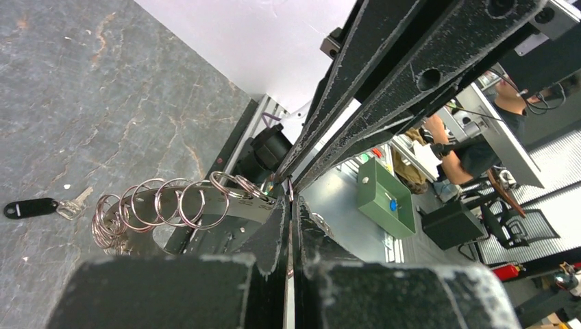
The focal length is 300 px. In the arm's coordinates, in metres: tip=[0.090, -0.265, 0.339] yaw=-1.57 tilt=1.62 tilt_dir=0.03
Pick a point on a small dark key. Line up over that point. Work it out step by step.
Small dark key: at (37, 207)
Going straight down, the gripper lands: below the picture
Offset right in the picture ≈ -0.130 m
Offset up in the picture ≈ 0.116 m
Picture right, in the arm's axes = (cos(yaw), sin(yaw)) = (cos(-1.57), sin(-1.57)) = (0.001, -1.000)
Picture up, in the arm's axes = (-sin(yaw), cos(yaw)) = (1.000, 0.001)
Move = offset right · picture right + offset up · picture up = -0.130 · (0.001, -1.000) + 0.116 · (1.000, 0.001) = (0.116, 0.130) m
New position = tip + move = (0.090, -0.265) + (0.116, 0.130) = (0.206, -0.135) m
Length of the move = √(0.116² + 0.130²) = 0.174 m
Lined up before the move (within 0.02 m)? 0.174 ≥ 0.02, so no
